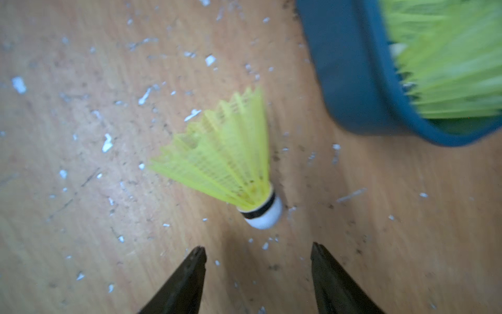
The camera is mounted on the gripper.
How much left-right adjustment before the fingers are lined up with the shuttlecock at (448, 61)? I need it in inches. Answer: 4.2 in to the right
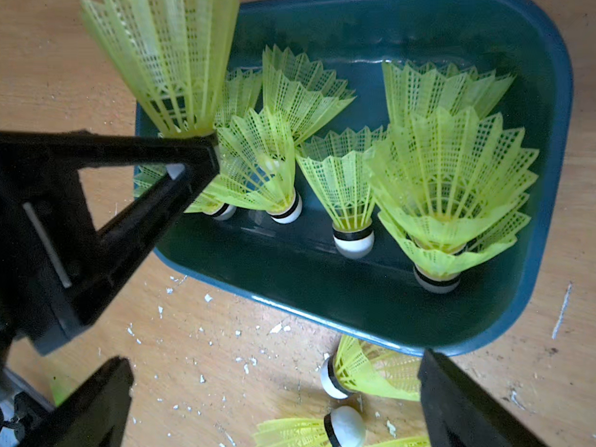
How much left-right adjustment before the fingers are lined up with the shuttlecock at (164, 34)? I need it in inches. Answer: 1.9 in to the left
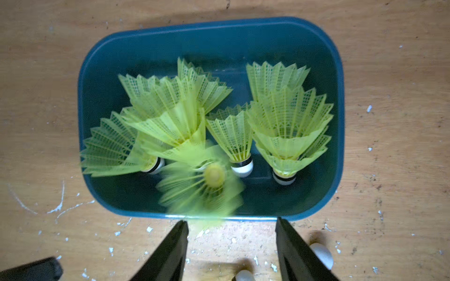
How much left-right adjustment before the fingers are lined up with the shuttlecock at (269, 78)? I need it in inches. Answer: 1.6 in to the right
